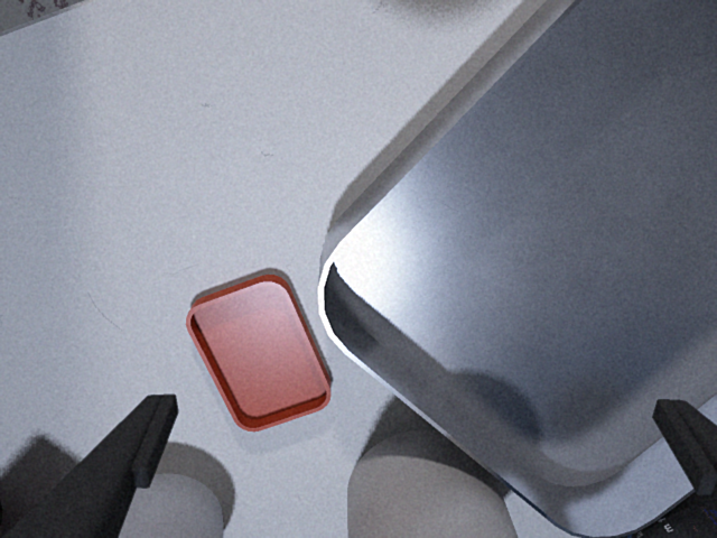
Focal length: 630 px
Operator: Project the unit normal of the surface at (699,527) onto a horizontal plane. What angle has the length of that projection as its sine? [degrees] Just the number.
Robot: 90
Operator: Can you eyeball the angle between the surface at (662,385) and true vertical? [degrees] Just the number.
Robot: 90
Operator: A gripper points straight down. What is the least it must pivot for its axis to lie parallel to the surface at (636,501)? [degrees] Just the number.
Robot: 0
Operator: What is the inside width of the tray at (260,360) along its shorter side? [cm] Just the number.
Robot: 5
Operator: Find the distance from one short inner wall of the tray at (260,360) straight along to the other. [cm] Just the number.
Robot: 8
